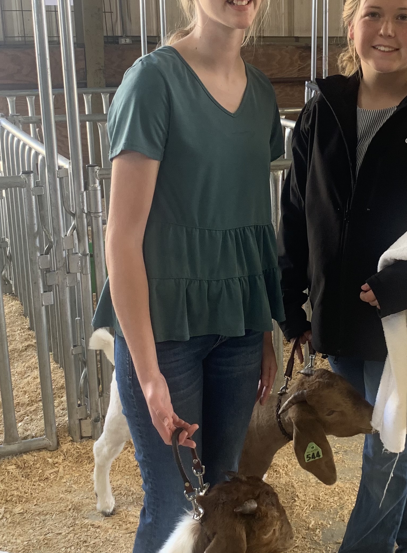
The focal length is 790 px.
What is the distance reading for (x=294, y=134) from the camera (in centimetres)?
238

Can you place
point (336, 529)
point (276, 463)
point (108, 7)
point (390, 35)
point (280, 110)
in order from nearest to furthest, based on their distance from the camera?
1. point (390, 35)
2. point (336, 529)
3. point (276, 463)
4. point (280, 110)
5. point (108, 7)

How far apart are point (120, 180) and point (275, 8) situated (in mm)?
8459

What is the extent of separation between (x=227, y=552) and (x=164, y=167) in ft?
2.77

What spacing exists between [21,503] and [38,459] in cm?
36

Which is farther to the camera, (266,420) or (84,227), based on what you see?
(84,227)

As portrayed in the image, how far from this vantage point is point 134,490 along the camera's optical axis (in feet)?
10.8

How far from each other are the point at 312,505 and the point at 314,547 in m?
0.30

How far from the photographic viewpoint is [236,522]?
168 cm

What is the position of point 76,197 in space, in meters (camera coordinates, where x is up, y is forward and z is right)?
(0.34, 3.48, -0.55)

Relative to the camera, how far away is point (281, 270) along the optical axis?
95.1 inches

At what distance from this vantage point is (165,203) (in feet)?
5.82

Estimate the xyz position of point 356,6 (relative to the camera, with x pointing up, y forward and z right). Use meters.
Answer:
(0.73, 2.18, 0.42)

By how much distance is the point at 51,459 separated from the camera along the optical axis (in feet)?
11.6

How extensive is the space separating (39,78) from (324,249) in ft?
5.34

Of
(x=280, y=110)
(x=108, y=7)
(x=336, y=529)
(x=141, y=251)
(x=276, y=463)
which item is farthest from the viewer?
(x=108, y=7)

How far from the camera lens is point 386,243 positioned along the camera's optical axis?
84.4 inches

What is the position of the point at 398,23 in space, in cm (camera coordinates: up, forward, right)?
(66, 208, 51)

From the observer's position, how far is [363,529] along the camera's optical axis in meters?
2.38

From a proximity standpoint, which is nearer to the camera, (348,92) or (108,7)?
(348,92)

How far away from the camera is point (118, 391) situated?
193cm

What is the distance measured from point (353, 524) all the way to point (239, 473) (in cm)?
55

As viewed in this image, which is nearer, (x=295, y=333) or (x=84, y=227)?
(x=295, y=333)
